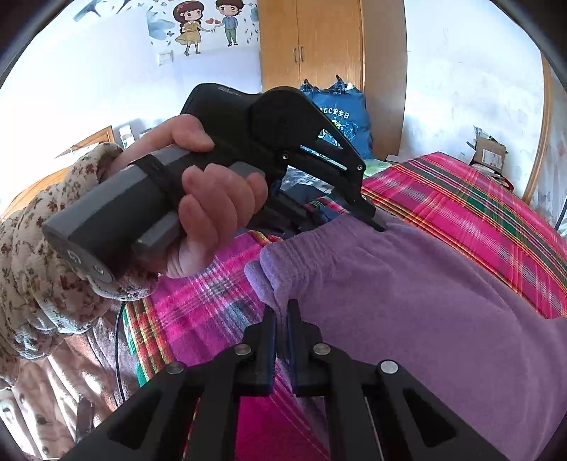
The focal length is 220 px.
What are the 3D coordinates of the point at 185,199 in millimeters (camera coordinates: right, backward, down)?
(-38, -78, -20)

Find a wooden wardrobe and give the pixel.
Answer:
(330, 53)

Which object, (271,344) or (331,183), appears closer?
(271,344)

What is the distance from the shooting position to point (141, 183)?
0.07 metres

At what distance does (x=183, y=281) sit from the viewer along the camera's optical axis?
0.557 feet

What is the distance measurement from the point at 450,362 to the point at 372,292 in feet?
0.25

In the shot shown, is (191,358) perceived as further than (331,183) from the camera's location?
No

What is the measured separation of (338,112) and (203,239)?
2.201ft

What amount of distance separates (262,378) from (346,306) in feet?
0.27

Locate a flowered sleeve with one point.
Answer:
(46, 270)

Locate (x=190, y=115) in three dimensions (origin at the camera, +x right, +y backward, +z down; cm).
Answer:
(-4.9, -9.4, -7.2)

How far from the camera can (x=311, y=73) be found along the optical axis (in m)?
0.88

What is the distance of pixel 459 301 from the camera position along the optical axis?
120 millimetres

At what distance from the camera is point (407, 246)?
15.8 centimetres

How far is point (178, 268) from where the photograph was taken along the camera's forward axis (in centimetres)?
10.0

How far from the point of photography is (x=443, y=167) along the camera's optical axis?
0.35 meters

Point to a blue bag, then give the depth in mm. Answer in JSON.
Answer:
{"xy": [340, 117], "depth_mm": 574}

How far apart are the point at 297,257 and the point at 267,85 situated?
60.16 inches

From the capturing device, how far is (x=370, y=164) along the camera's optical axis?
64.5 cm

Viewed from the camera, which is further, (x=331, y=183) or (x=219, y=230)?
(x=331, y=183)

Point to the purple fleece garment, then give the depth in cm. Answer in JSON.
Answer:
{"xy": [408, 301], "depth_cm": 12.8}
